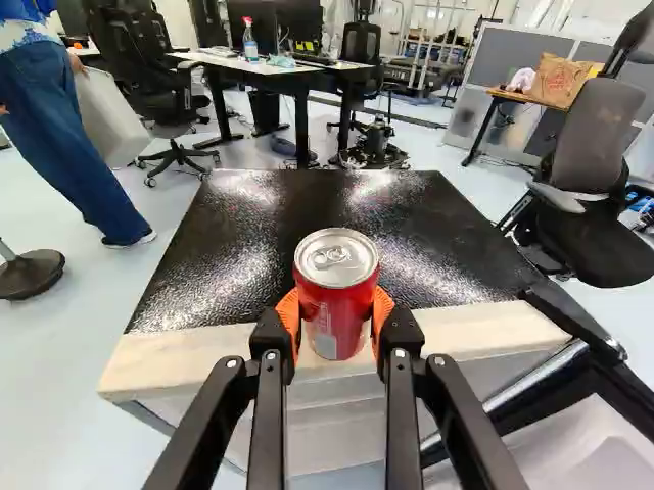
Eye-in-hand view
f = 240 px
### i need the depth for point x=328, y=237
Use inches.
6.7 in.

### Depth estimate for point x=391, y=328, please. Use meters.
That's 0.138 m.

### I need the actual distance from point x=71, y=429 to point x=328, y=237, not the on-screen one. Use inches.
Best guess: 47.0 in.

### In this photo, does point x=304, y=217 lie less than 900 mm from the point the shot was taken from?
Yep

